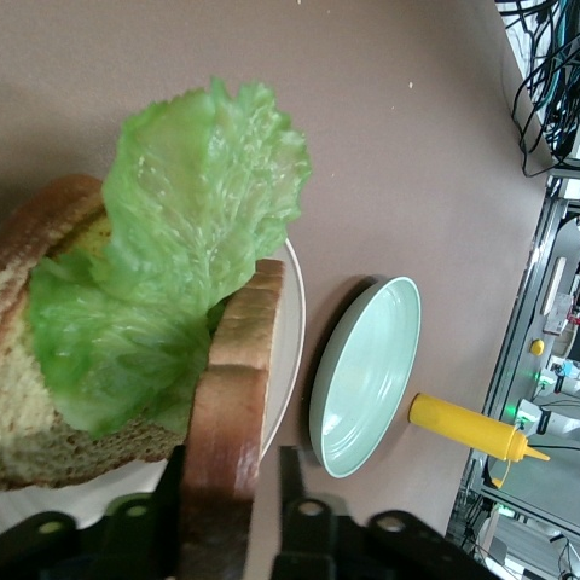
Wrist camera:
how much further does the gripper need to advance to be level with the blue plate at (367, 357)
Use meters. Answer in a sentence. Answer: The remaining forward travel before the fingers are even with the blue plate at (367, 357) is 0.31 m.
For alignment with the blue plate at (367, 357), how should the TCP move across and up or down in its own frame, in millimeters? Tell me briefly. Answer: It's 113 mm to the right and 28 mm down.
